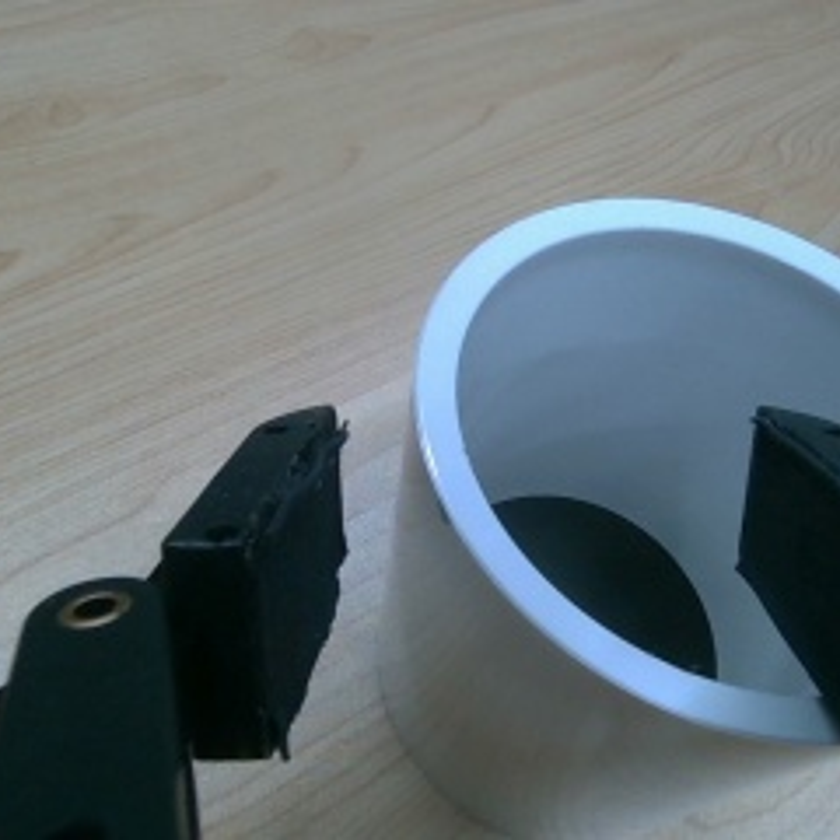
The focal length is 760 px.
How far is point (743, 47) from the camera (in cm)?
37.4
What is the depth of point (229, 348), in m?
0.212
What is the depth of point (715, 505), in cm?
16.1
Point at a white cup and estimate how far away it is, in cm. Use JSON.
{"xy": [642, 316], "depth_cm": 13.7}
